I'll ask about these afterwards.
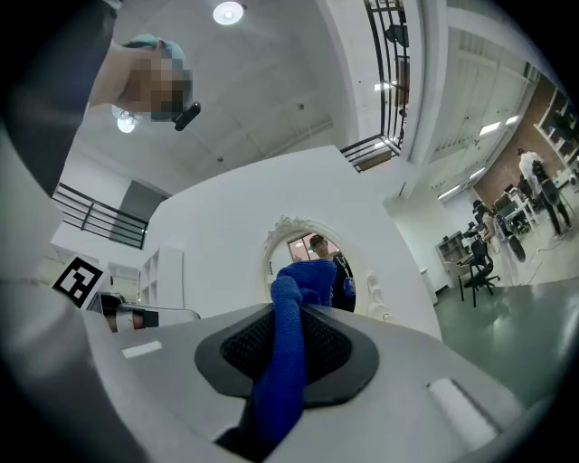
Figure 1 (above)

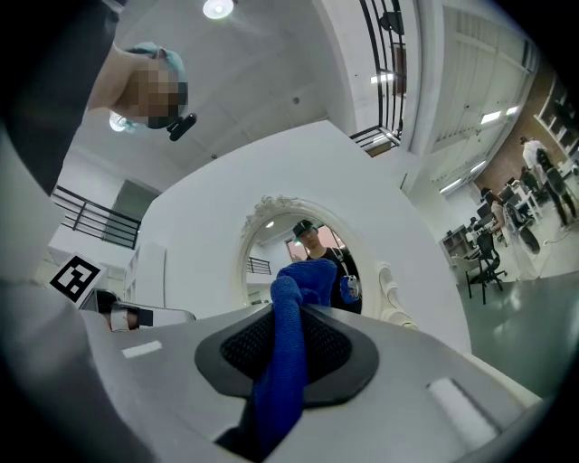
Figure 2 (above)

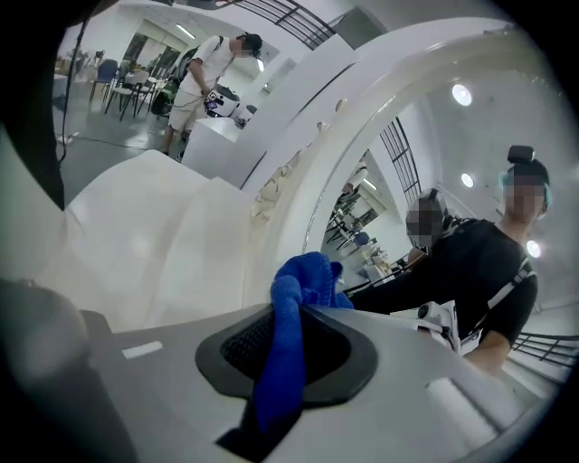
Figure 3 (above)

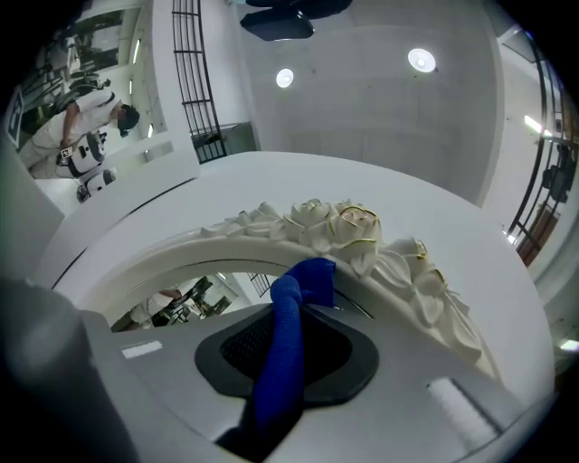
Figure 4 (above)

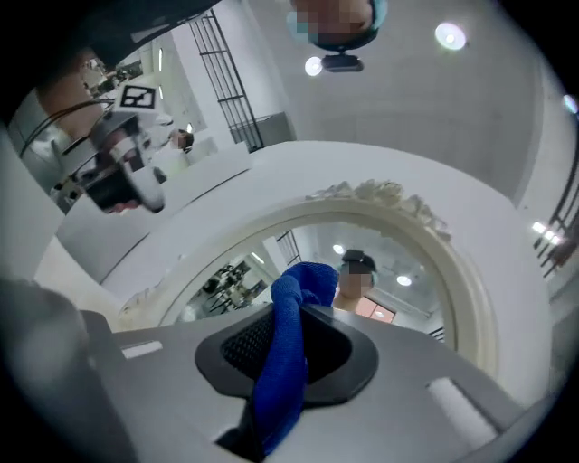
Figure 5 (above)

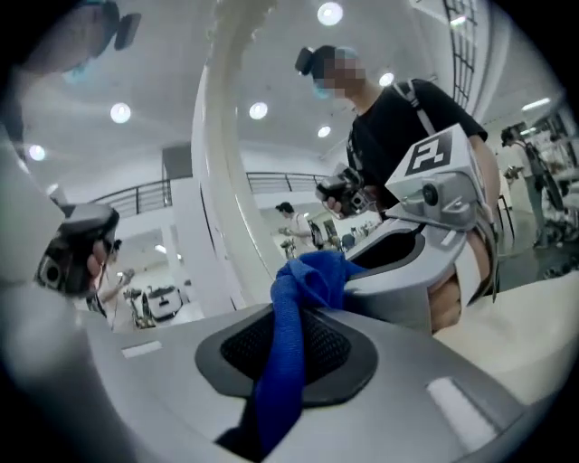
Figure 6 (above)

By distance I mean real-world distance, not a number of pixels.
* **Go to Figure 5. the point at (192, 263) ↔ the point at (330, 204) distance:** 35.0 centimeters
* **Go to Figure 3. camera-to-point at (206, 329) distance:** 5.6 centimeters
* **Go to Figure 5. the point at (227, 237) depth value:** 31.5 centimeters
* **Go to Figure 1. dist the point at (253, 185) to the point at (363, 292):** 102.8 centimeters
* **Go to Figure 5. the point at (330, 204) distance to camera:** 30.4 centimeters
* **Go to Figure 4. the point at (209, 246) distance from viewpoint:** 16.3 centimeters
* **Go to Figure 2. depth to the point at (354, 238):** 39.9 centimeters
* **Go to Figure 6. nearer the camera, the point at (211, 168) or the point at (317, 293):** The point at (317, 293)
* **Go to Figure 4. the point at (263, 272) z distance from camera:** 17.1 centimeters
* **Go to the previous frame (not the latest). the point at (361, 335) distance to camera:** 5.4 centimeters
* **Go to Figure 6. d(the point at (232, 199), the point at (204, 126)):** 16.8 centimeters
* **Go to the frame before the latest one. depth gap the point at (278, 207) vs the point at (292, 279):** 22.2 centimeters
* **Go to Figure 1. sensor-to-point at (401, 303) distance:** 42.7 centimeters
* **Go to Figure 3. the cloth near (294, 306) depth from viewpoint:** 9.4 centimeters
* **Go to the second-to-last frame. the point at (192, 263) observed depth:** 27.8 centimeters
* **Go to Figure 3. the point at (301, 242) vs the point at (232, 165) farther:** The point at (232, 165)
